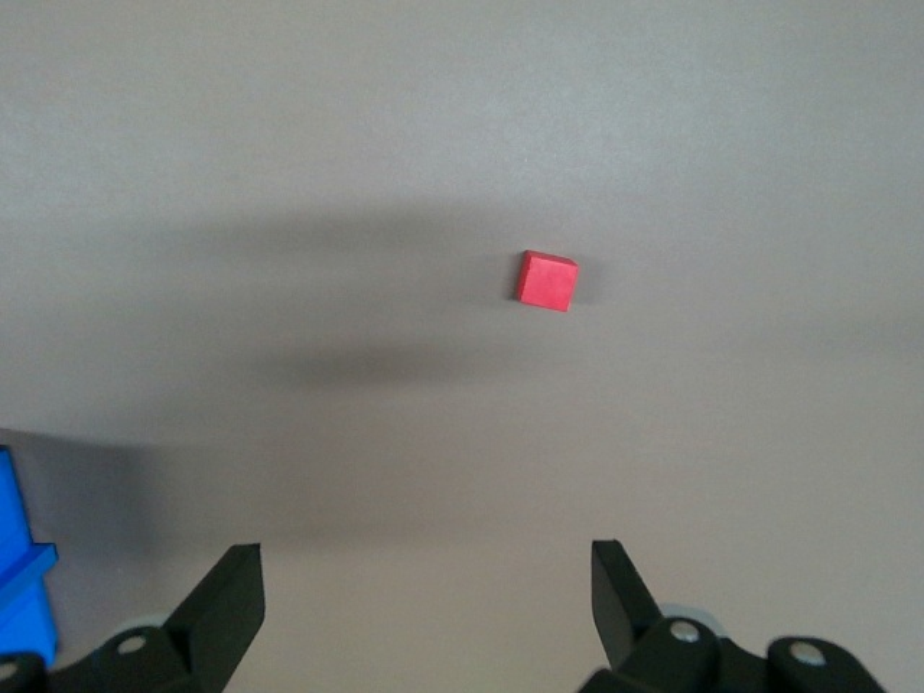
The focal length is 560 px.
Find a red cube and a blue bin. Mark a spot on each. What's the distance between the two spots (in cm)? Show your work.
Red cube: pixel (546, 275), depth ≈ 40.1 cm
Blue bin: pixel (26, 627), depth ≈ 49.1 cm
Gap across the image ≈ 53.7 cm
Depth gap = 49.1 - 40.1 = 9.0 cm
Total distance = √(gap across the image² + depth gap²) = √(53.7² + 9.0²) = 54.4 cm
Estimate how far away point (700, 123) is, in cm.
39.9
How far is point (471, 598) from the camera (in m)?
0.52
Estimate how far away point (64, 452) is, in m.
0.48
